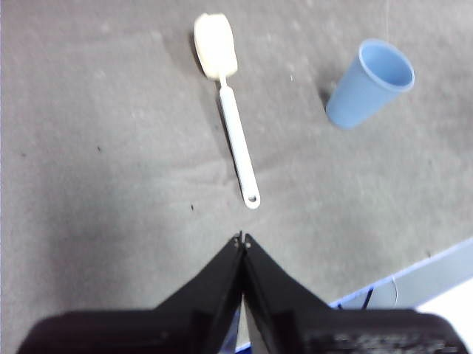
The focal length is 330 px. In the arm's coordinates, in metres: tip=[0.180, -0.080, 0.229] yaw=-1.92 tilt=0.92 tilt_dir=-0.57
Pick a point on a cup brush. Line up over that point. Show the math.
Cup brush: pixel (230, 118)
Spot straight below the gripper: (176, 320)
Gap right in the image ~ 0.042 m
Gap up in the image ~ 0.240 m
Image right, in the arm's axes = (cos(yaw), sin(yaw)) = (cos(-1.92), sin(-1.92)) = (-0.342, -0.940)
Image up, in the arm's axes = (-sin(yaw), cos(yaw)) = (0.940, -0.342)
Move = gap right * image right + gap up * image up = 0.042 * (-0.342, -0.940) + 0.240 * (0.940, -0.342) = (0.211, -0.122) m
Target = tip + move = (0.180, -0.080) + (0.211, -0.122) = (0.391, -0.202) m
Distance to move = sqrt(0.211**2 + (-0.122)**2) = 0.244 m
Already lined up (within 0.02 m)? 0.244 >= 0.02, so no
